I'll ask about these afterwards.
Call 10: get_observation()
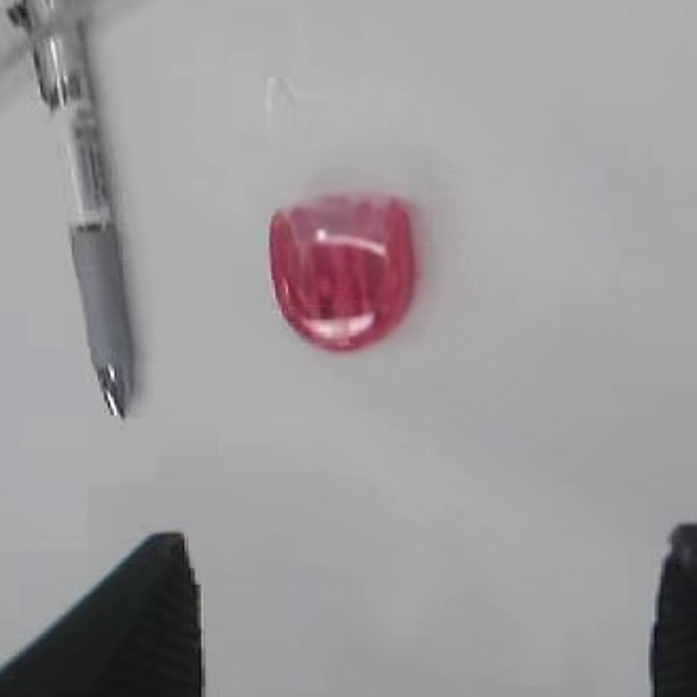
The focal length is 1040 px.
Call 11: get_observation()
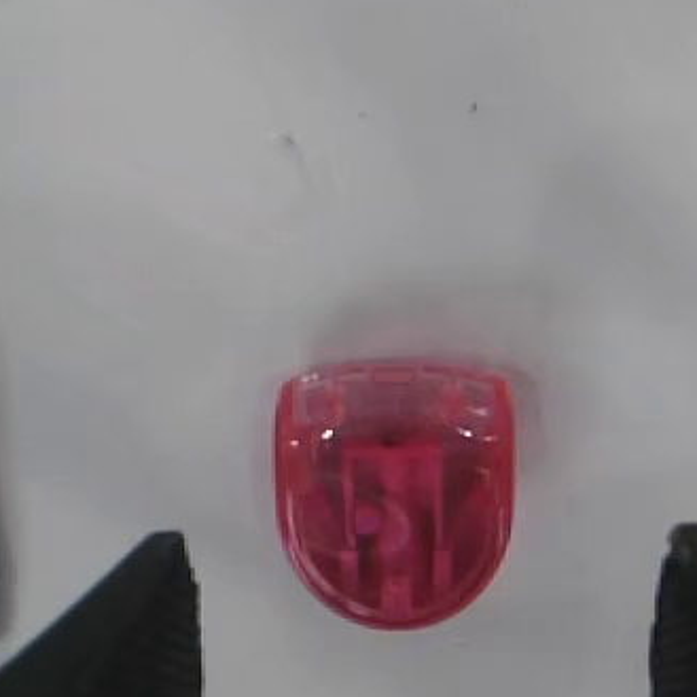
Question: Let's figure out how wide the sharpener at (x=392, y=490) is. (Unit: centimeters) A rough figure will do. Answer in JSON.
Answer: {"value_cm": 4}

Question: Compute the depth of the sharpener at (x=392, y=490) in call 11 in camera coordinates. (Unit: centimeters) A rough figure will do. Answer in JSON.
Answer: {"value_cm": 16}

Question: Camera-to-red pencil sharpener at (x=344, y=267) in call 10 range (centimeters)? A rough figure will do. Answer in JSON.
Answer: {"value_cm": 27}

